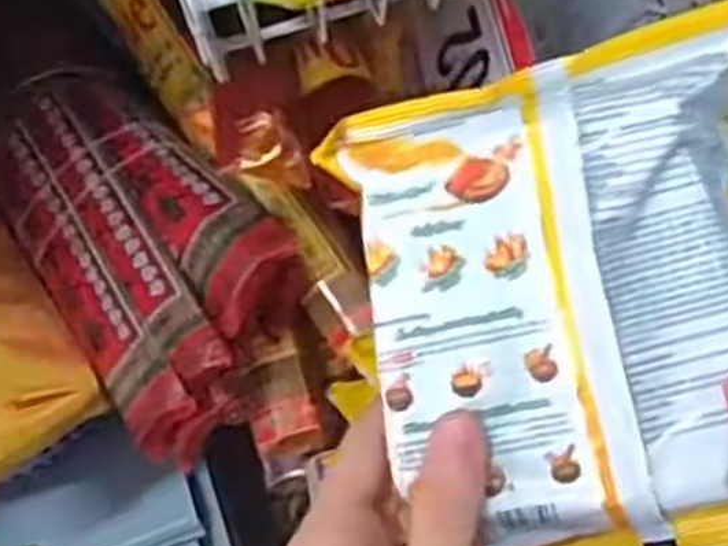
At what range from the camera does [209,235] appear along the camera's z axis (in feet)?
1.866

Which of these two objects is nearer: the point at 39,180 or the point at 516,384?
the point at 516,384

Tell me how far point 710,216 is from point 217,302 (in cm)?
34.1

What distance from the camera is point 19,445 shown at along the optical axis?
59.4cm

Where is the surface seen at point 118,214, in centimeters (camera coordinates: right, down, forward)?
(-13.7, -3.3, 59.6)

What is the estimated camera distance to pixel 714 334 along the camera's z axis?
0.275 meters

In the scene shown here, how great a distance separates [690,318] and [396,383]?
84 millimetres

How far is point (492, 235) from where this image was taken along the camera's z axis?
288 millimetres

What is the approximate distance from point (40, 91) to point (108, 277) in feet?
0.432

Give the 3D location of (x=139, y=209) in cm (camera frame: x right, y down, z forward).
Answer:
(-12.5, -3.6, 59.2)

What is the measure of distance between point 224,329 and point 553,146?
317mm

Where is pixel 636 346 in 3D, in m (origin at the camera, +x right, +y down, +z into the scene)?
(0.075, 0.020, 0.278)

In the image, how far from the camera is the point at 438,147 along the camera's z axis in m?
0.292

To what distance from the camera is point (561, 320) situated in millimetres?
280

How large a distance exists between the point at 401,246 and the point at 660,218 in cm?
7.3

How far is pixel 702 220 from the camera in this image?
10.87 inches

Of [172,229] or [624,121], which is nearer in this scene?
[624,121]

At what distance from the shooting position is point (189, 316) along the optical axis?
571 mm

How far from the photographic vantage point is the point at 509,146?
286 mm

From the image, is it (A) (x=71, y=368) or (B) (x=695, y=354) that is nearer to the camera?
(B) (x=695, y=354)

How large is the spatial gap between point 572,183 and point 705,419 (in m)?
0.074
